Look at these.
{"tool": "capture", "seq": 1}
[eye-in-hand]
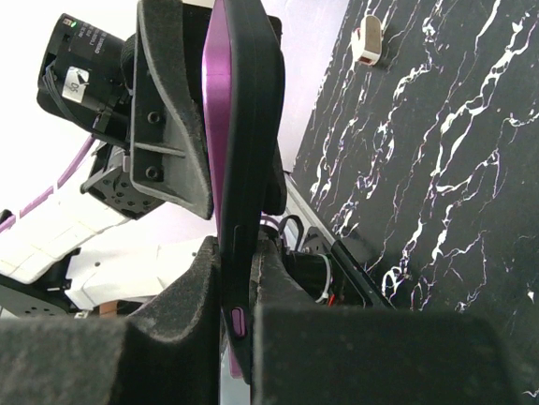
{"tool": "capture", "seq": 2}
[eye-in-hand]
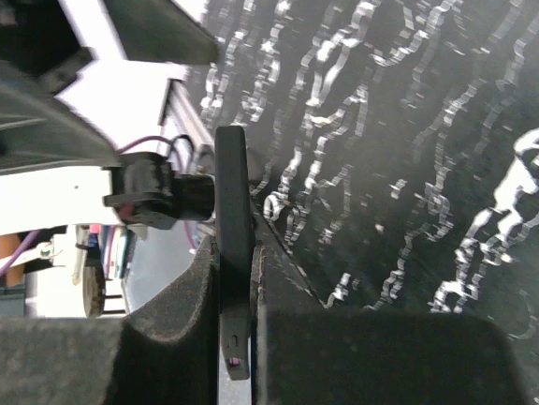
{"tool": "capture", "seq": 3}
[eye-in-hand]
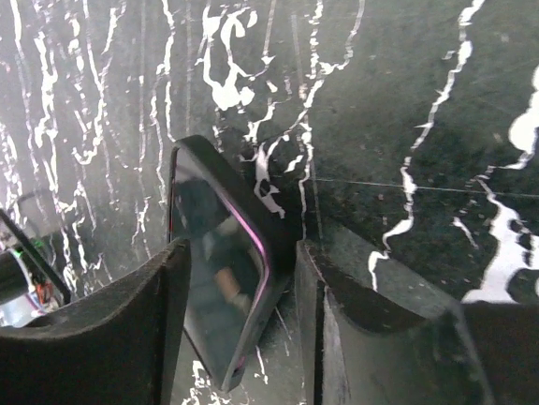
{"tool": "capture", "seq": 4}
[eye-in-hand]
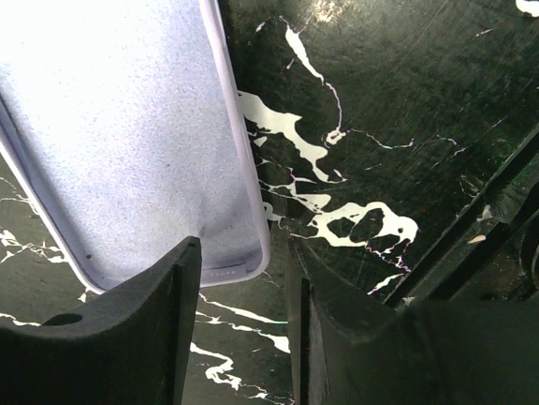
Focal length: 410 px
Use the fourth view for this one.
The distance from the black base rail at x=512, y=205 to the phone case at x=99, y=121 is 16 cm.
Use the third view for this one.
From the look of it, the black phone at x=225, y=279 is 18 cm from the camera.
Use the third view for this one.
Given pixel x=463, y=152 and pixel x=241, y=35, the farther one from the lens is pixel x=241, y=35.
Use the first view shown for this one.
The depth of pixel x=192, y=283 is 10 cm.
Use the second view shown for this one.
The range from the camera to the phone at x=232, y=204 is 13 cm.
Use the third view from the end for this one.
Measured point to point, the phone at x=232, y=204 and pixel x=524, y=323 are 19 cm apart.
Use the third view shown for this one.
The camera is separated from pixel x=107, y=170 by 28 cm.
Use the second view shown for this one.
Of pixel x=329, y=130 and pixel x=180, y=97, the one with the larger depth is pixel x=180, y=97.
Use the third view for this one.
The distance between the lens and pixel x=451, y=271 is 14 cm.
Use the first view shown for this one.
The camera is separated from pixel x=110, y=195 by 35 cm.
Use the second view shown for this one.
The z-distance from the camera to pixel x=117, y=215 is 46 cm.
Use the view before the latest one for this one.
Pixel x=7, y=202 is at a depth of 51 cm.
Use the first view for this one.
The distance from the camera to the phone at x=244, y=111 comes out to 9 cm.
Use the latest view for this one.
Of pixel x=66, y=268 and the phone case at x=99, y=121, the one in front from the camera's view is the phone case at x=99, y=121.
